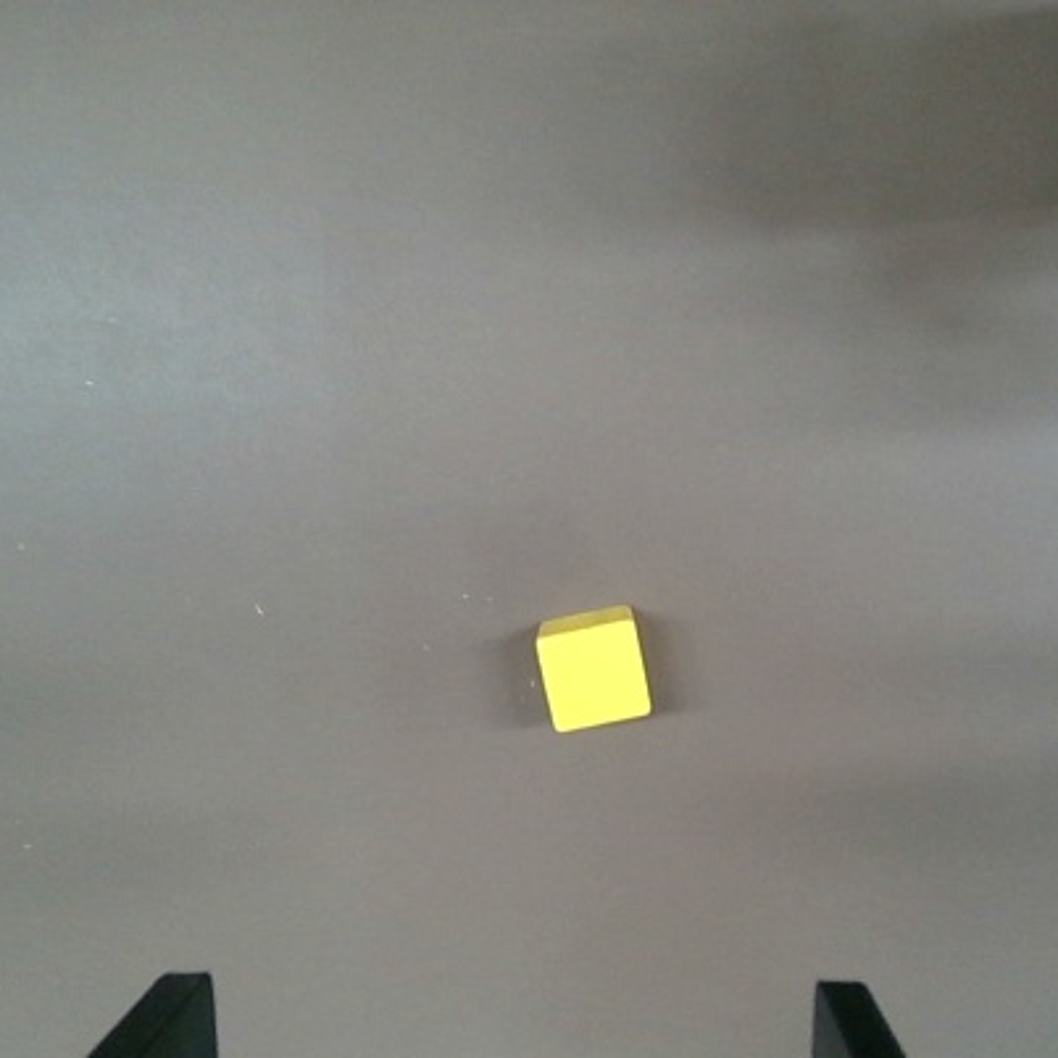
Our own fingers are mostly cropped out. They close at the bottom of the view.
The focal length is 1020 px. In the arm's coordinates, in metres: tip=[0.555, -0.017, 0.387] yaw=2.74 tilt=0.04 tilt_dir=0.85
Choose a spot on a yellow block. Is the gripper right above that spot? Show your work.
Yellow block: at (588, 651)
Going straight down, the gripper lands at: (571, 648)
Offset right in the picture ≈ 0.009 m
Offset up in the picture ≈ -0.001 m
Picture right, in the arm's axes = (cos(yaw), sin(yaw)) = (cos(2.74), sin(2.74)) = (-0.920, 0.391)
Picture up, in the arm's axes = (-sin(yaw), cos(yaw)) = (-0.391, -0.920)
Move = offset right * picture right + offset up * picture up = 0.009 * (-0.920, 0.391) + (-0.001) * (-0.391, -0.920) = (-0.008, 0.004) m
Goal = tip + move = (0.555, -0.017) + (-0.008, 0.004) = (0.547, -0.013) m
Length of the move = sqrt((-0.008)^2 + 0.004^2) = 0.009 m
Lined up (within 0.02 m)? 0.009 < 0.02, so yes
